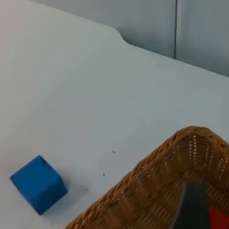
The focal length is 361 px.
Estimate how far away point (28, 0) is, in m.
0.810
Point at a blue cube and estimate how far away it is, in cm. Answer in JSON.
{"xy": [38, 184], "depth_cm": 48.3}
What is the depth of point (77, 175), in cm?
54.5
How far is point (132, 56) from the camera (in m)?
0.704
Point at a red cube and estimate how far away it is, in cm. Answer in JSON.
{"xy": [218, 221], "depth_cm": 43.8}
